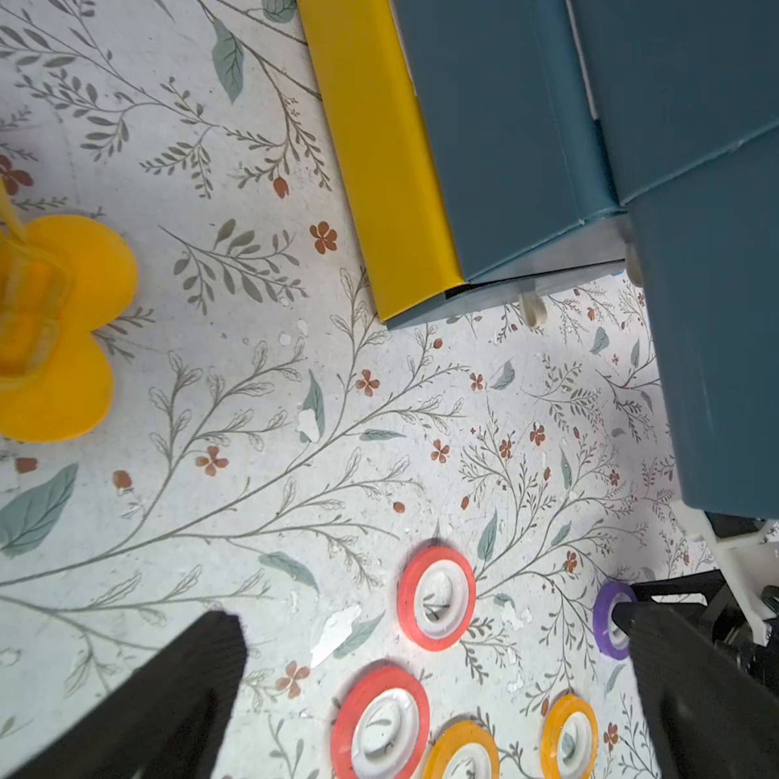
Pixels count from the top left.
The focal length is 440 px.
### Would you say the yellow toy @ (x=52, y=325) is less than 80mm from the gripper's fingertips? (yes/no)
no

